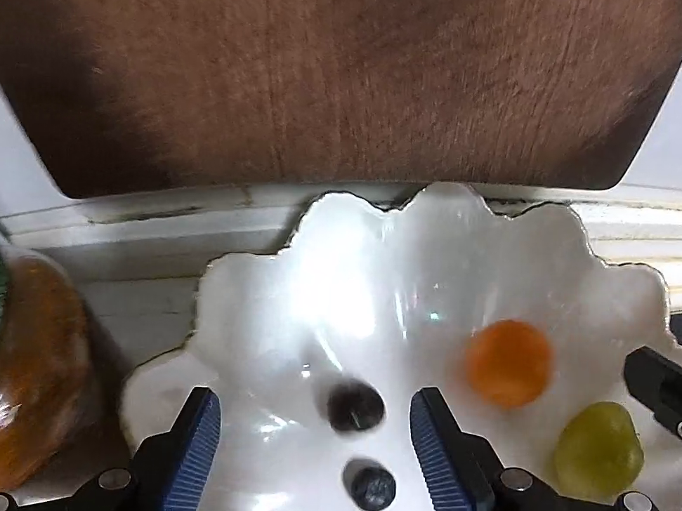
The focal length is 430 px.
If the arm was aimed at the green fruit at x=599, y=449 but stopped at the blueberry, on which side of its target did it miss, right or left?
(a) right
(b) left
(b)
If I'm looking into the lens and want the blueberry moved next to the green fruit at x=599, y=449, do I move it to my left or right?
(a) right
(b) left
(b)
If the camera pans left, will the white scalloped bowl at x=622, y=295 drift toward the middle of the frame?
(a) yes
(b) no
(b)
